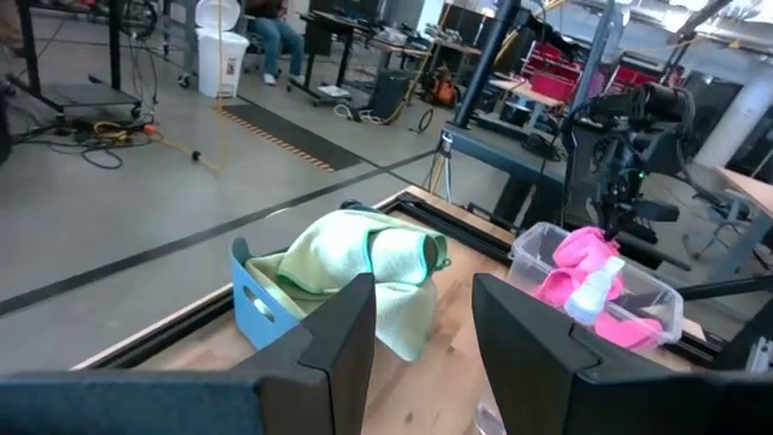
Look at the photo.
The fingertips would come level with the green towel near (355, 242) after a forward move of 36.1 cm.
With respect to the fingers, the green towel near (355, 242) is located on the left.
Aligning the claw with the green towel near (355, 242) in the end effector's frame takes 5.5 cm to the left and 13.9 cm down.
